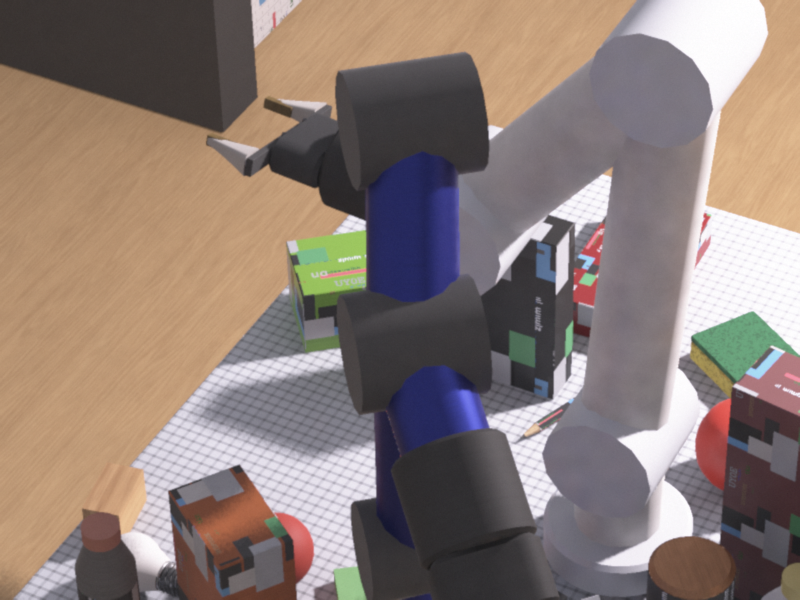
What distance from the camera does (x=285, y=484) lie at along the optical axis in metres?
2.30

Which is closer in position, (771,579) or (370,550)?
(370,550)

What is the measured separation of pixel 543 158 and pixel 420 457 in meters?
0.39

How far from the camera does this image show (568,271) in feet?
7.56

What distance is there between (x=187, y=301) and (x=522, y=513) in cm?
185.6

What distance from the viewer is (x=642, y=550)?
7.152ft

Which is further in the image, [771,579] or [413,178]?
[771,579]

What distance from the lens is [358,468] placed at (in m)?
2.31

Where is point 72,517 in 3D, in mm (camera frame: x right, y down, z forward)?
(-382, 253, 3165)

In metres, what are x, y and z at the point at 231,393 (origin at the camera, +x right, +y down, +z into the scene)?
(-0.148, 0.082, 2.386)

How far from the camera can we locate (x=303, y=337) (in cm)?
242.0

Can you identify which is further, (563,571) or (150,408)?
(150,408)

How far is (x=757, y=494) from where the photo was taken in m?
2.10

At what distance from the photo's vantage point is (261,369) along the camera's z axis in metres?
2.41

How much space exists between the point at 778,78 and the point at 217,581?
6.462ft

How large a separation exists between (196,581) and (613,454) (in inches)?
13.20

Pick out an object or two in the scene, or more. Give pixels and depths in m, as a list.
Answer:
- bottle [105, 561]: 2.067 m

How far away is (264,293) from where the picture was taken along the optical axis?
3.47 m
